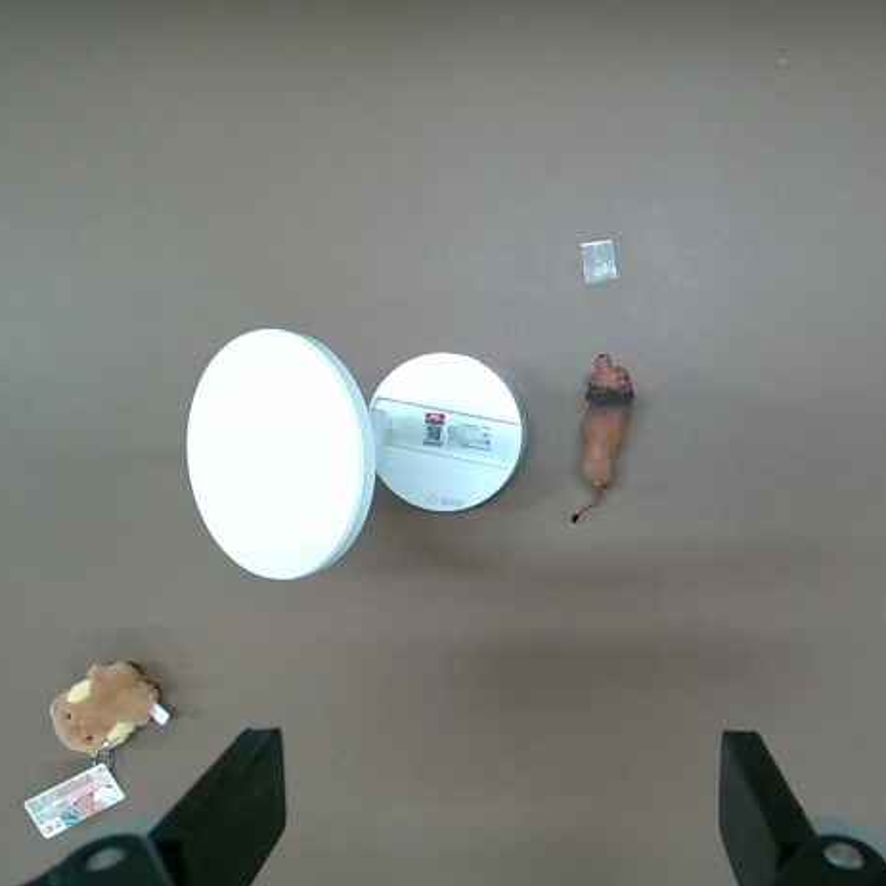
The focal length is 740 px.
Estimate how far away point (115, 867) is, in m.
0.101
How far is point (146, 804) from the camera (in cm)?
63.0
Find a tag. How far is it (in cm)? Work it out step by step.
Location: (67, 804)
Edges: (35, 820), (116, 779)
Apparent size = √((116 - 35)² + (820 - 779)²) = 91 px
Real size ≈ 7.9 cm
Distance = focal length × real size / apparent size = 740 × 7.9 / 91 = 64.2 cm
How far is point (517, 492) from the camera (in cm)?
57.9
